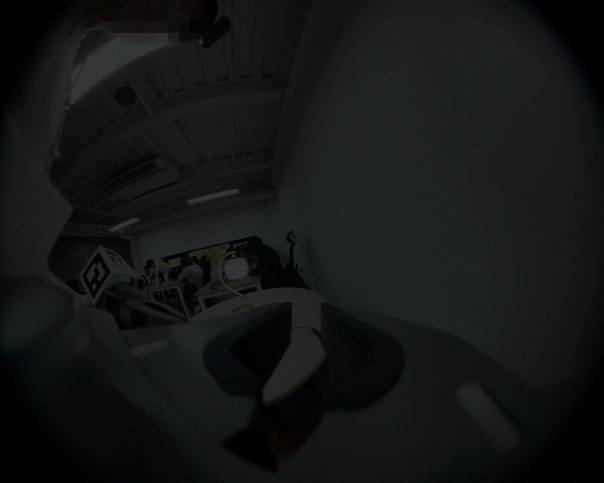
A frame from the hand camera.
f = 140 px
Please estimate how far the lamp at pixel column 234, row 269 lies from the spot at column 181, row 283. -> About 8.0 feet apart.
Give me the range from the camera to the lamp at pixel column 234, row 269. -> 2.5 feet.
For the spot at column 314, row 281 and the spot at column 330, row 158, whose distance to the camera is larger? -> The spot at column 314, row 281 is further away.
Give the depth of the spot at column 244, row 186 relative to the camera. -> 13.3 feet or so.
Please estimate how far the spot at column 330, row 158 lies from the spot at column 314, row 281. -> About 5.5 feet apart.
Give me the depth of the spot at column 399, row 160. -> Roughly 1.6 feet from the viewpoint.
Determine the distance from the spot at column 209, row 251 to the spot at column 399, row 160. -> approx 16.0 feet
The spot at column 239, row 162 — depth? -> It's about 8.3 feet away.
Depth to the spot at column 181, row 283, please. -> Approximately 7.0 feet.
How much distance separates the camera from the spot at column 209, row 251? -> Somewhere near 13.1 feet.
